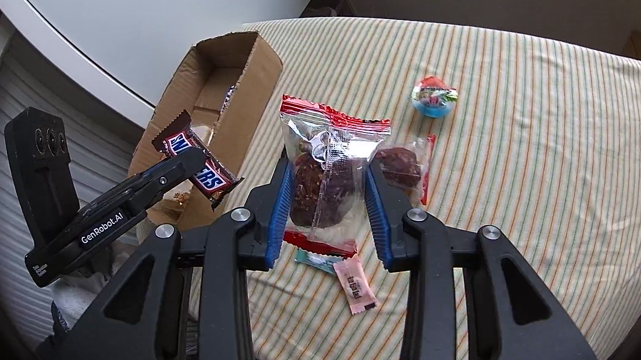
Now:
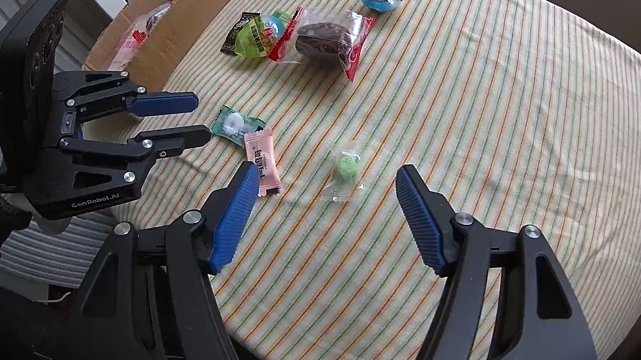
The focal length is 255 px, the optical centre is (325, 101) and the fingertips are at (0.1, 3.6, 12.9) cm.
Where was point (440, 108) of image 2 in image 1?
[503, 208]
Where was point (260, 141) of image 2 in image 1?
[349, 268]
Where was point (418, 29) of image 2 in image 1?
[474, 126]
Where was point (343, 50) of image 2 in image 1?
[415, 181]
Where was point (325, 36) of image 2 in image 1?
[395, 168]
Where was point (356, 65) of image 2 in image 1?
[427, 187]
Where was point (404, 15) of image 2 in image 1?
[458, 112]
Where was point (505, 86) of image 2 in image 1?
[556, 168]
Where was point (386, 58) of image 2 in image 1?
[450, 167]
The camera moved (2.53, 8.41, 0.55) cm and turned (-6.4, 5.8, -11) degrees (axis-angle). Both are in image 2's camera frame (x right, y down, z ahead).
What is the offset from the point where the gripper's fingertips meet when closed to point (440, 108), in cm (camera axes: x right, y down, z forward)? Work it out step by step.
Match in image 1: (503, 208)
Lens distortion: too large to triangulate
Depth by eye ~ 16.5 cm
Right of the camera ~ 8.0 cm
Down from the camera ~ 0.4 cm
Offset = (right, down, depth) - fingertips = (8.0, 0.4, 16.5) - (0.1, 3.6, 12.9) = (7.9, -3.2, 3.6) cm
Between the fingers? no
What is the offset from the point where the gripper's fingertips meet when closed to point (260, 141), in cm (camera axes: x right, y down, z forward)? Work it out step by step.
Match in image 1: (349, 268)
Lens distortion: too large to triangulate
Depth by eye ~ 17.7 cm
Right of the camera ~ -4.7 cm
Down from the camera ~ 2.8 cm
Offset = (right, down, depth) - fingertips = (-4.7, 2.8, 17.7) - (0.1, 3.6, 12.9) = (-4.8, -0.8, 4.8) cm
Between the fingers? no
